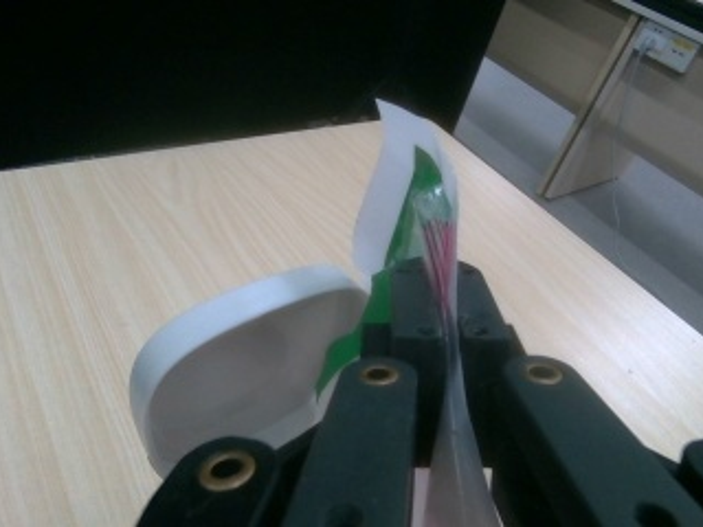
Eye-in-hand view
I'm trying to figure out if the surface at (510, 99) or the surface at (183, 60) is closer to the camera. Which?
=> The surface at (183, 60) is in front.
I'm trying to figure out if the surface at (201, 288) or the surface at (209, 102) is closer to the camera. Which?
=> The surface at (201, 288) is in front.
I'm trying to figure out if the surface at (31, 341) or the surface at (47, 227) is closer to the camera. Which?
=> The surface at (31, 341) is in front.
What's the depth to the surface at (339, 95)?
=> Somewhere near 87.9 cm.
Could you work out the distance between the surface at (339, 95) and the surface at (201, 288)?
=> The distance is about 62.2 cm.
